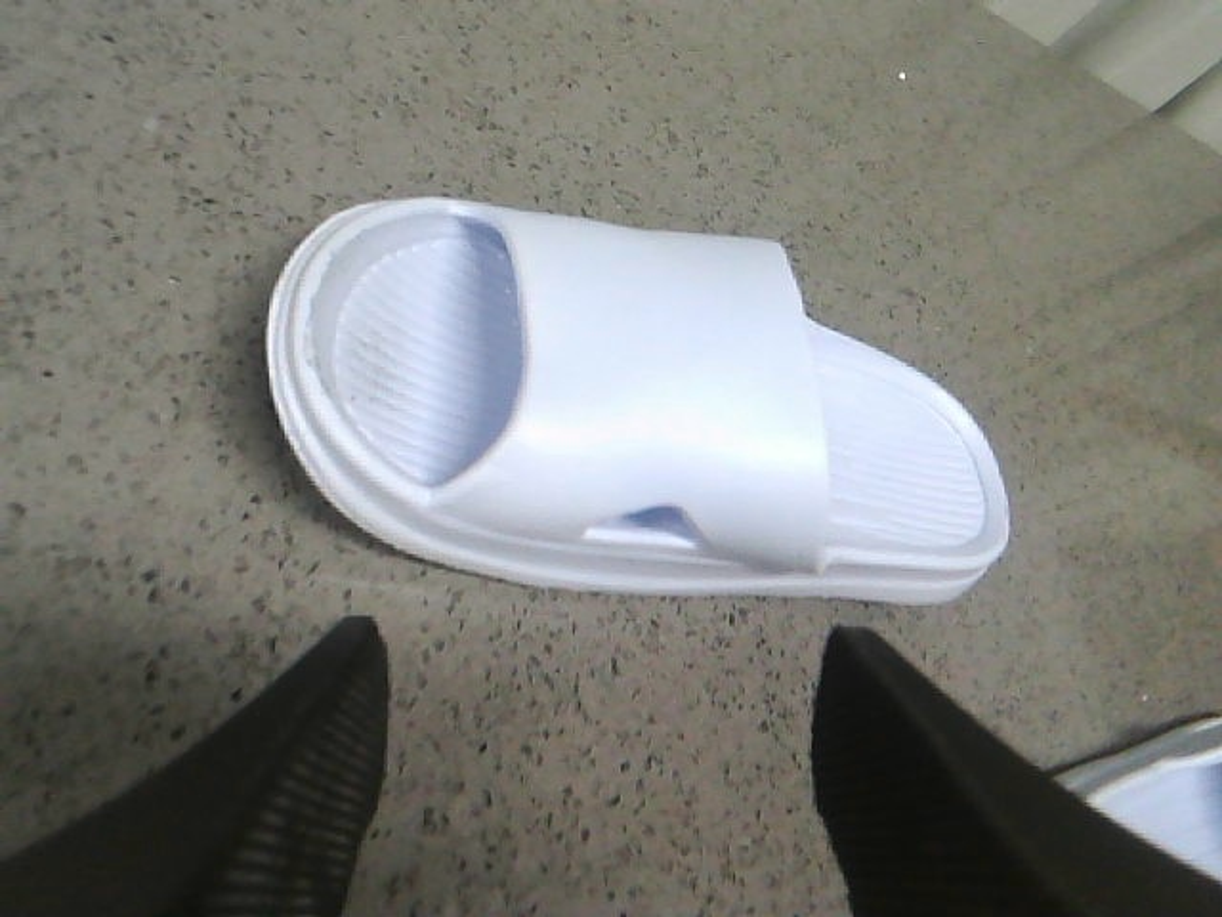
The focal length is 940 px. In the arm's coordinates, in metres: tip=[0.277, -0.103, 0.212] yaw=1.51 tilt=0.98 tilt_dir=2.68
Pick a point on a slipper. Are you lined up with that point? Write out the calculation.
Slipper: pixel (541, 400)
Going straight down, the gripper lands at: (338, 787)
Gap right in the picture ≈ 0.018 m
Gap up in the picture ≈ 0.074 m
Picture right, in the arm's axes = (cos(yaw), sin(yaw)) = (cos(1.51), sin(1.51)) = (0.061, 0.998)
Picture up, in the arm's axes = (-sin(yaw), cos(yaw)) = (-0.998, 0.061)
Move = gap right × picture right + gap up × picture up = 0.018 × (0.061, 0.998) + 0.074 × (-0.998, 0.061) = (-0.073, 0.022) m
Target = tip + move = (0.277, -0.103) + (-0.073, 0.022) = (0.204, -0.081) m
Length of the move = √((-0.073)² + 0.022²) = 0.076 m
Lined up (within 0.02 m)? 0.076 ≥ 0.02, so no
